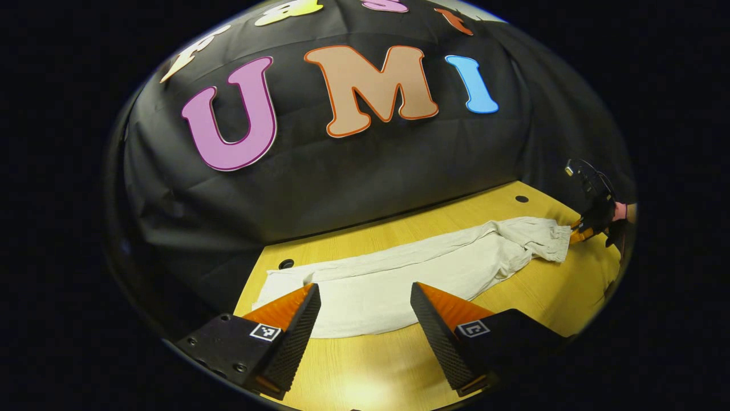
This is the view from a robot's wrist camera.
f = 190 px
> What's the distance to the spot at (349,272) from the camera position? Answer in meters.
0.415 m
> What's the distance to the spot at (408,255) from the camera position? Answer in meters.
0.415 m
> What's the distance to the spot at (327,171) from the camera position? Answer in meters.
0.466 m
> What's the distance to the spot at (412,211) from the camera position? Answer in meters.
0.609 m
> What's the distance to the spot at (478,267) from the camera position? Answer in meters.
0.317 m
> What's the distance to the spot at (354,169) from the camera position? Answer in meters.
0.481 m
